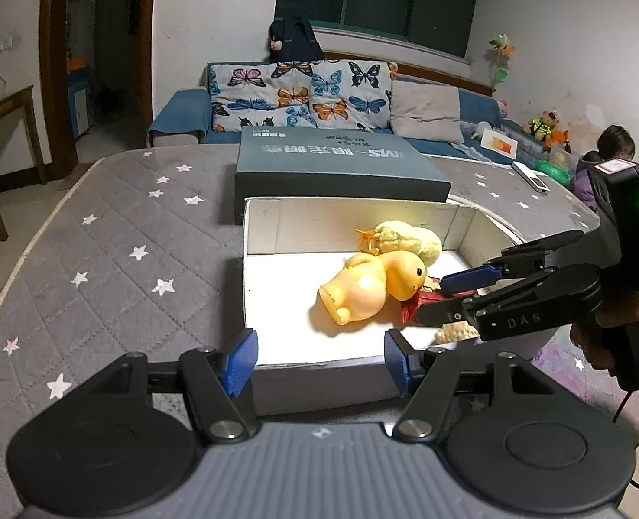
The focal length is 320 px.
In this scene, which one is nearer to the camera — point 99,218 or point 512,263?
point 512,263

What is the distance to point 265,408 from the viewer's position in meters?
0.197

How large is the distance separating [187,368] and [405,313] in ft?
0.732

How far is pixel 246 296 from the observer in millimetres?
203

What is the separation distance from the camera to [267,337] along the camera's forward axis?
259 millimetres

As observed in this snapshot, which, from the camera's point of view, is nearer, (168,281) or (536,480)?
(536,480)

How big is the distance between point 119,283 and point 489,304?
1.081 ft

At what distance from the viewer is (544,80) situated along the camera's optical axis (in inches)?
71.15

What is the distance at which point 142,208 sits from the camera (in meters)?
0.395

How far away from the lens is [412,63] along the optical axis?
2.456 m

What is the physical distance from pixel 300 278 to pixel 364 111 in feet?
6.061

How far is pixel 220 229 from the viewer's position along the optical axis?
37.6 centimetres

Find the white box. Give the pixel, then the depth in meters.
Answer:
(280,290), 0.305 meters

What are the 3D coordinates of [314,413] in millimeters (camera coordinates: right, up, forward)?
(-4, -111, 214)

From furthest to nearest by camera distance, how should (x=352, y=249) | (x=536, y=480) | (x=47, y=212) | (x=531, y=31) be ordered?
(x=531, y=31)
(x=47, y=212)
(x=352, y=249)
(x=536, y=480)

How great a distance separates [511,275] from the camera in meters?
0.241

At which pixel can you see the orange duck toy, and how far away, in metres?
(371, 285), 0.260 metres

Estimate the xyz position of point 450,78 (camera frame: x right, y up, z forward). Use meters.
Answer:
(1.140, 1.578, 2.330)

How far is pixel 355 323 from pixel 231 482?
244 millimetres
